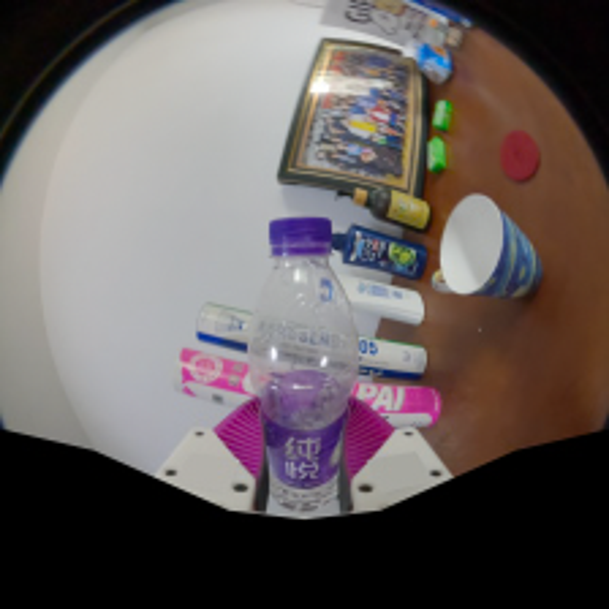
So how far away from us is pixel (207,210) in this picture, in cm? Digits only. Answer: 57.3
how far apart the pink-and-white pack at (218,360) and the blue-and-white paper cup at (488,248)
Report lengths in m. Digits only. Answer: 0.317
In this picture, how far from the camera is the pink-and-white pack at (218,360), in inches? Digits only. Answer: 11.3
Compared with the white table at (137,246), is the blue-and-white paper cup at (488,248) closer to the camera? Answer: yes
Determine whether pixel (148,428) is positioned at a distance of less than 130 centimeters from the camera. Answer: yes
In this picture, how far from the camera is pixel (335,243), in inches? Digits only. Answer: 17.1
